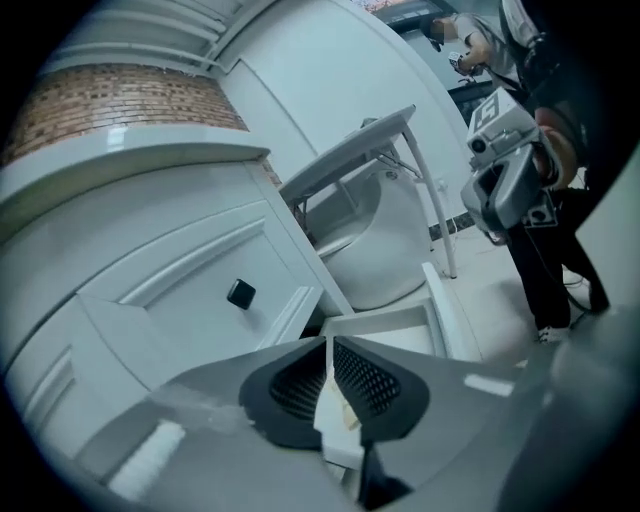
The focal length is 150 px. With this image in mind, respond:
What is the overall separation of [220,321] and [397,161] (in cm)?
78.3

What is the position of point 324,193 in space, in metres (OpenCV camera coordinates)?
(0.015, -0.494, 1.100)

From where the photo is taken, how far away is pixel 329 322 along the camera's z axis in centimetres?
34.6

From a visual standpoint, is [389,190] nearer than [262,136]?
Yes

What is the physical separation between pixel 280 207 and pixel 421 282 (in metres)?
0.723

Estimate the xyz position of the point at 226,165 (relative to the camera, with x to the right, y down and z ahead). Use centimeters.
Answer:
(-15.7, -15.1, 20.0)

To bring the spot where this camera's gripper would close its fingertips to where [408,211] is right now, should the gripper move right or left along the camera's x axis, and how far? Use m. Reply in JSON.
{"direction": "right", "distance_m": 0.344}

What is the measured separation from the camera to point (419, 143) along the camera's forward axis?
748 millimetres

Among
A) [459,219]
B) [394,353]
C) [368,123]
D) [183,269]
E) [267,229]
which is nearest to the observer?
[394,353]

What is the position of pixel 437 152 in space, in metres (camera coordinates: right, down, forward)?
(0.758, -0.699, 0.732)

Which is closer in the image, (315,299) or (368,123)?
(315,299)

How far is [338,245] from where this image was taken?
25.74 inches

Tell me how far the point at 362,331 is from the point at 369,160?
81.0 centimetres

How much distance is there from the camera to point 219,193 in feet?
0.591

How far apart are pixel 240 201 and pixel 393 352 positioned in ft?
0.838

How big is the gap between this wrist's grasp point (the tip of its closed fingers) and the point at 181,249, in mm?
168

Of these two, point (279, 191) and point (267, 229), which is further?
point (279, 191)

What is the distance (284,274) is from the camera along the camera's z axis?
0.784 feet

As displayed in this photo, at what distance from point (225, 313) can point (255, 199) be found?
18.4cm

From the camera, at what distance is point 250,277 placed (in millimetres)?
186

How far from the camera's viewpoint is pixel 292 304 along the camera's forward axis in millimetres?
232

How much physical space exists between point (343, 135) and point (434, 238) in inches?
39.31

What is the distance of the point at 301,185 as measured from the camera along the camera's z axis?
571 millimetres

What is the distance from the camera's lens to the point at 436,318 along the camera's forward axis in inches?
8.26

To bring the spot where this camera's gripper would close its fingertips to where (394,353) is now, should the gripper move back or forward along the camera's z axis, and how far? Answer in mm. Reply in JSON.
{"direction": "back", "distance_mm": 40}

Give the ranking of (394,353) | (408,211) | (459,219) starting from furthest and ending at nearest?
1. (459,219)
2. (408,211)
3. (394,353)

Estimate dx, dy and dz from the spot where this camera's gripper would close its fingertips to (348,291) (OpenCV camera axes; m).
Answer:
(0.118, 0.110, 0.608)
